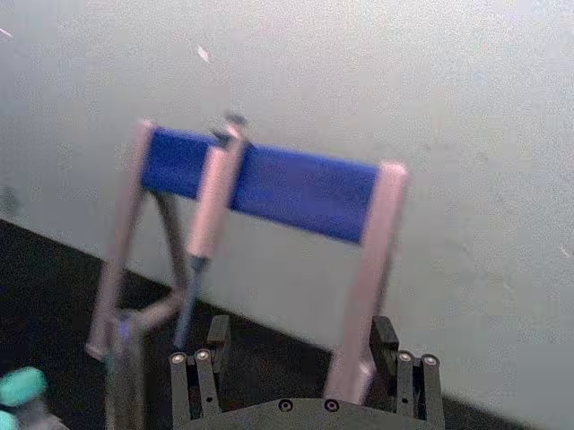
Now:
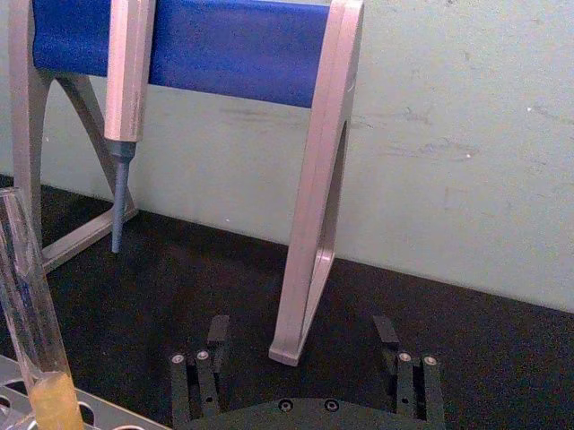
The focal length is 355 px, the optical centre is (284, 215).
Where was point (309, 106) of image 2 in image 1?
[359, 241]
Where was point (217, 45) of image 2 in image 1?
[287, 187]
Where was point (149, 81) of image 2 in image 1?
[230, 210]
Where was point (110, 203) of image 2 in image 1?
[167, 289]
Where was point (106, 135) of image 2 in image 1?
[188, 250]
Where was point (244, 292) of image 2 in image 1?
[286, 394]
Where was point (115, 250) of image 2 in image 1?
[181, 344]
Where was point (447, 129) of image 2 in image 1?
[481, 258]
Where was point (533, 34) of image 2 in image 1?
[555, 187]
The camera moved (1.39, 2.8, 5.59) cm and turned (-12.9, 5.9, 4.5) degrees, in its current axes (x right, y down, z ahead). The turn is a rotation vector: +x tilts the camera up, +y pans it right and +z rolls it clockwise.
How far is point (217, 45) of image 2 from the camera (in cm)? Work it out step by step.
Match in image 1: (287, 187)
Lens distortion: small
With the camera's turn undone = (287, 187) rotated by (12.9, -5.9, -4.5) degrees = (244, 105)
Shift in y = 105 - 45 = 60 px
Pixels from centre = 105 - 215 = -110 px
Depth = (focal length · move down - pixels from centre · move ahead) / shift = (355 · 2.8 - (-110) · 5.59) / 60 = (994 - (-614.9)) / 60 = 1608.9 / 60 = 26.8 cm
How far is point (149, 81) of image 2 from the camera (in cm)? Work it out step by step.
Match in image 1: (230, 210)
Lens distortion: small
With the camera's turn undone = (230, 210) rotated by (12.9, -5.9, -4.5) degrees = (186, 133)
Shift in y = 133 - 81 = 52 px
Pixels from centre = 133 - 215 = -82 px
Depth = (focal length · move down - pixels from centre · move ahead) / shift = (355 · 2.8 - (-82) · 5.59) / 52 = (994 - (-458.38)) / 52 = 1452.38 / 52 = 27.9 cm
